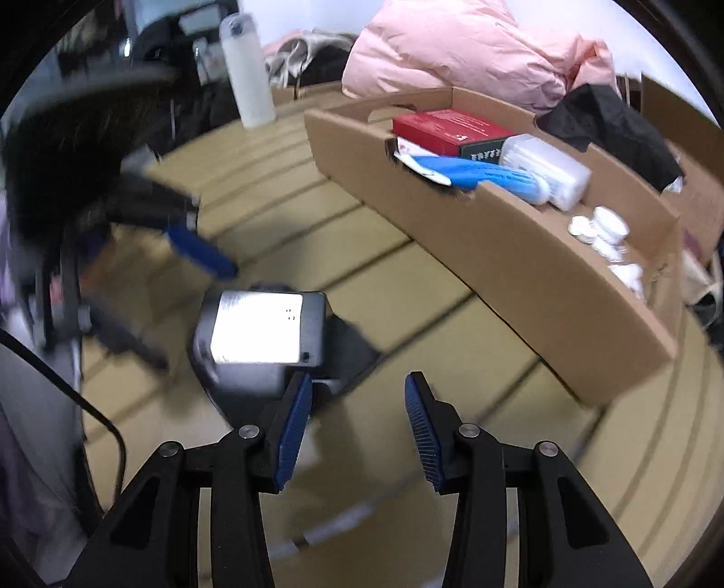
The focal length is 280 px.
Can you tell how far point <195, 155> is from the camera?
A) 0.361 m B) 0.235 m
A
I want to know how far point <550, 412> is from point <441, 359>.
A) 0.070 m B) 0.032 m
A
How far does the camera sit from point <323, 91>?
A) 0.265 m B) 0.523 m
B
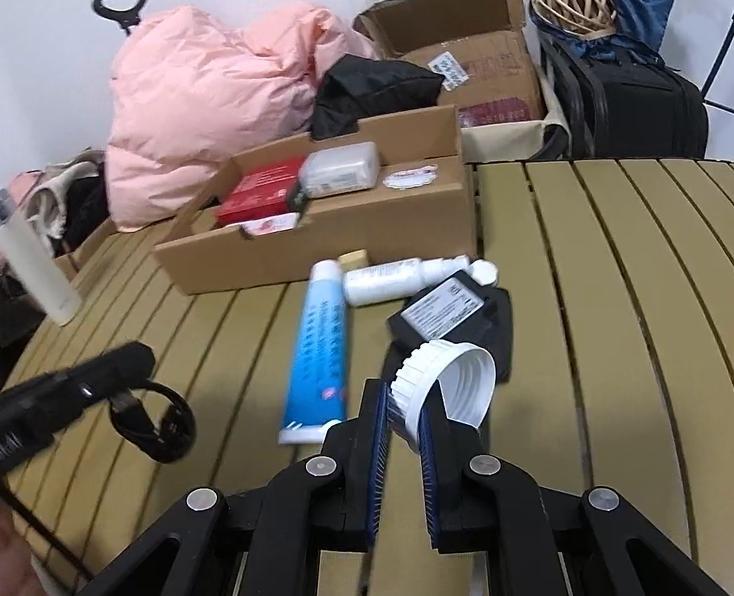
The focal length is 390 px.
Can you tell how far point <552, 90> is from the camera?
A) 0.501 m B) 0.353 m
A
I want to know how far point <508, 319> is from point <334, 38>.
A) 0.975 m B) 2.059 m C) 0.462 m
C
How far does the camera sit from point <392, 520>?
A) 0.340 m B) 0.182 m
B
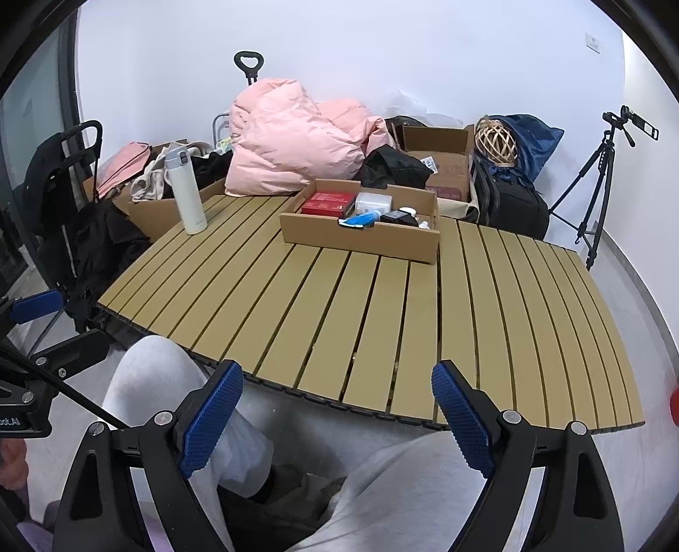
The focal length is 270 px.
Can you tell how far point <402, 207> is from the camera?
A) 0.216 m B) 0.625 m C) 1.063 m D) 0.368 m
B
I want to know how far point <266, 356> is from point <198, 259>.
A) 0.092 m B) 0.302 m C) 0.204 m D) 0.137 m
B
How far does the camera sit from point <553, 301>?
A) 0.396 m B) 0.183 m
A
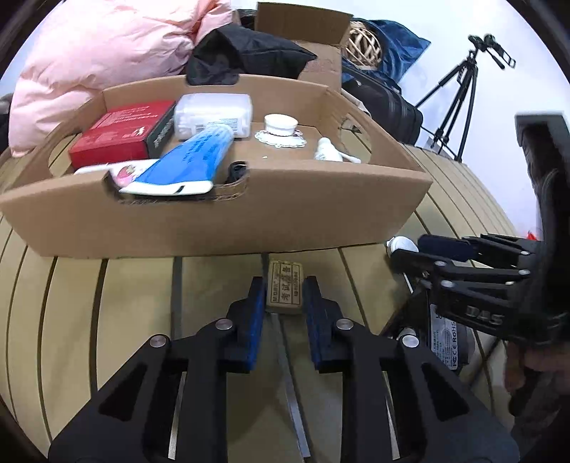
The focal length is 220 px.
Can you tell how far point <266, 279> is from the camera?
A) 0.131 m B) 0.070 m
A
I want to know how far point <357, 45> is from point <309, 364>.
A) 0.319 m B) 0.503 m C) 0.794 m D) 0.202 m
C
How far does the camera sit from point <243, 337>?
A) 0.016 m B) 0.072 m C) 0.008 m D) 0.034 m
B
